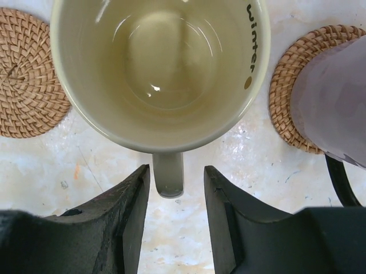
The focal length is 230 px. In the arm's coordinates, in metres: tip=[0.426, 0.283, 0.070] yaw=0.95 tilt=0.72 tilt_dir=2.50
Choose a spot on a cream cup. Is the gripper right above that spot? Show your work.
Cream cup: at (160, 68)
Where the gripper would land: (176, 153)
Gap right in the image ≈ -0.013 m
Gap up in the image ≈ 0.070 m
Image right, in the arm's axes = (cos(yaw), sin(yaw)) = (cos(0.95), sin(0.95)) = (0.582, 0.813)
Image up, in the arm's axes = (-sin(yaw), cos(yaw)) = (-0.813, 0.582)
Move = gap right * image right + gap up * image up = -0.013 * (0.582, 0.813) + 0.070 * (-0.813, 0.582) = (-0.064, 0.030) m
Goal = tip + move = (0.426, 0.283) + (-0.064, 0.030) = (0.362, 0.313) m
Length of the move = sqrt((-0.064)^2 + 0.030^2) = 0.071 m
Lined up (within 0.02 m)? 0.071 >= 0.02, so no
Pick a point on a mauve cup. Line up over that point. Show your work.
Mauve cup: at (337, 103)
Where the gripper would land: (176, 153)
Gap right in the image ≈ 0.092 m
Gap up in the image ≈ 0.044 m
Image right, in the arm's axes = (cos(yaw), sin(yaw)) = (cos(0.95), sin(0.95)) = (0.582, 0.813)
Image up, in the arm's axes = (-sin(yaw), cos(yaw)) = (-0.813, 0.582)
Move = gap right * image right + gap up * image up = 0.092 * (0.582, 0.813) + 0.044 * (-0.813, 0.582) = (0.018, 0.100) m
Goal = tip + move = (0.426, 0.283) + (0.018, 0.100) = (0.444, 0.383) m
Length of the move = sqrt(0.018^2 + 0.100^2) = 0.102 m
Lined up already (within 0.02 m)? 0.102 >= 0.02, so no
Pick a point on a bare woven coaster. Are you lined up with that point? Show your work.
Bare woven coaster: at (26, 74)
Where the gripper would land: (176, 153)
Gap right in the image ≈ -0.118 m
Gap up in the image ≈ 0.065 m
Image right, in the arm's axes = (cos(yaw), sin(yaw)) = (cos(0.95), sin(0.95)) = (0.582, 0.813)
Image up, in the arm's axes = (-sin(yaw), cos(yaw)) = (-0.813, 0.582)
Move = gap right * image right + gap up * image up = -0.118 * (0.582, 0.813) + 0.065 * (-0.813, 0.582) = (-0.122, -0.058) m
Goal = tip + move = (0.426, 0.283) + (-0.122, -0.058) = (0.304, 0.225) m
Length of the move = sqrt((-0.122)^2 + (-0.058)^2) = 0.135 m
Lined up (within 0.02 m)? 0.135 >= 0.02, so no
